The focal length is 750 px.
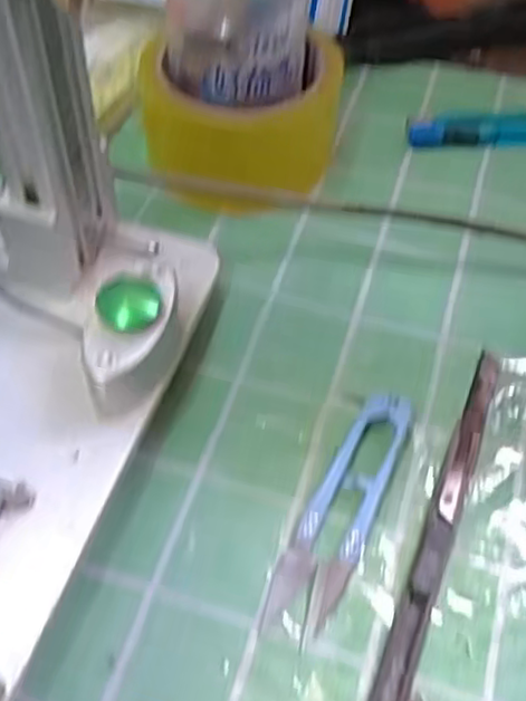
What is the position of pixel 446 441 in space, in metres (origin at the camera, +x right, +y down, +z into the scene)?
(0.072, 0.036, 0.297)

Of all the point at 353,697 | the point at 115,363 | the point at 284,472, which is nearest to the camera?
the point at 353,697

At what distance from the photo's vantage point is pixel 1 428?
0.267m

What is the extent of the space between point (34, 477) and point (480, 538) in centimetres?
16.2

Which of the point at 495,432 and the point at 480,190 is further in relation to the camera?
the point at 480,190

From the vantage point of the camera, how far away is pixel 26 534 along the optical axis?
244mm

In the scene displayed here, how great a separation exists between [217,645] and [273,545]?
0.136 feet

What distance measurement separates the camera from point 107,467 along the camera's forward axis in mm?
262

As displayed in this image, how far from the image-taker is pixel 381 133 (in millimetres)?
421

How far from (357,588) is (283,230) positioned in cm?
17.5

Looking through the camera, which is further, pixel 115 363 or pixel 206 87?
pixel 206 87

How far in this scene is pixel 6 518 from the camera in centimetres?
24.5

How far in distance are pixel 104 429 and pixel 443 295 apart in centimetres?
16.9

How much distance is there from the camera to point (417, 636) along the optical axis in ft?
0.820

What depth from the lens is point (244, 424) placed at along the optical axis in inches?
11.72

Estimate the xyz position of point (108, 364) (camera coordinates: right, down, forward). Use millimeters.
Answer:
(-53, 5, 259)

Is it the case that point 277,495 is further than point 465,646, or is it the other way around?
point 277,495

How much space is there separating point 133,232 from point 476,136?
195 millimetres

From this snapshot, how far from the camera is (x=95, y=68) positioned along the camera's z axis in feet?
1.378

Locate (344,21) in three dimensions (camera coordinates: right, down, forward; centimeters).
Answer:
(4.7, -19.2, 46.2)

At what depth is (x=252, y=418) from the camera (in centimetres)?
30.0

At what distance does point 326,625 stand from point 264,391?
9.8cm

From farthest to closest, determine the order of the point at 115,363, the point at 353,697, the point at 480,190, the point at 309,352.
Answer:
the point at 480,190 → the point at 309,352 → the point at 115,363 → the point at 353,697
